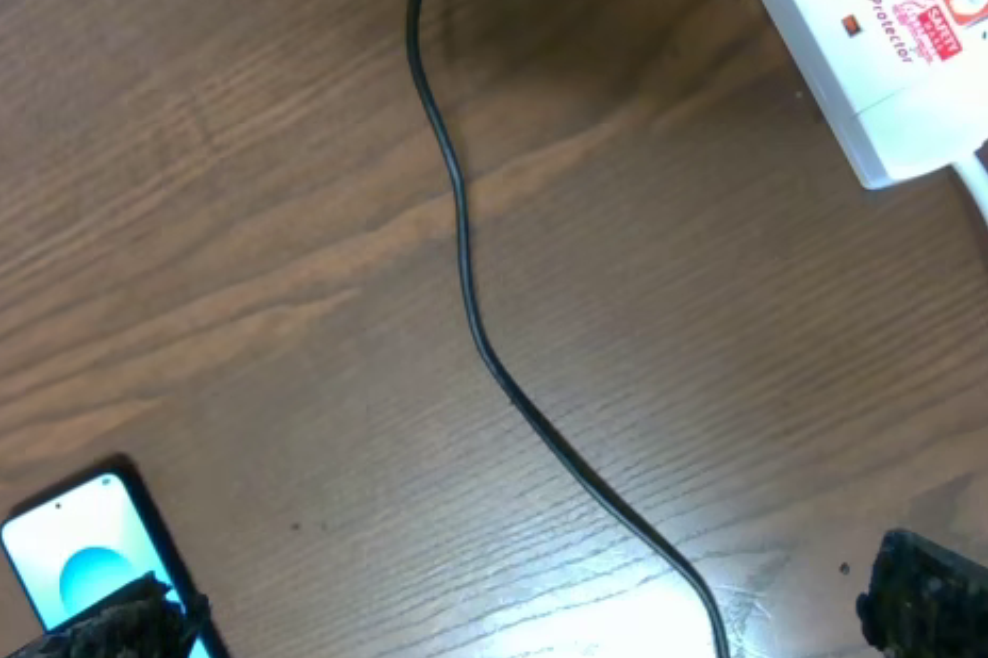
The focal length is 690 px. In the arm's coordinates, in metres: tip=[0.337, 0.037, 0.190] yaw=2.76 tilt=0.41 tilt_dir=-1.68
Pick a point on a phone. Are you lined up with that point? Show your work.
Phone: pixel (84, 533)
Going straight down, the gripper lands at: (553, 436)
Gap right in the image ~ -0.214 m
Gap up in the image ~ -0.048 m
Image right, in the arm's axes = (cos(yaw), sin(yaw)) = (cos(2.76), sin(2.76)) = (-0.928, 0.372)
Image up, in the arm's axes = (-sin(yaw), cos(yaw)) = (-0.372, -0.928)
Move = gap right * image right + gap up * image up = -0.214 * (-0.928, 0.372) + (-0.048) * (-0.372, -0.928) = (0.216, -0.035) m
Target = tip + move = (0.337, 0.037) + (0.216, -0.035) = (0.553, 0.002) m
Distance to move = sqrt(0.216**2 + (-0.035)**2) = 0.219 m
Lined up (within 0.02 m)? 0.219 >= 0.02, so no
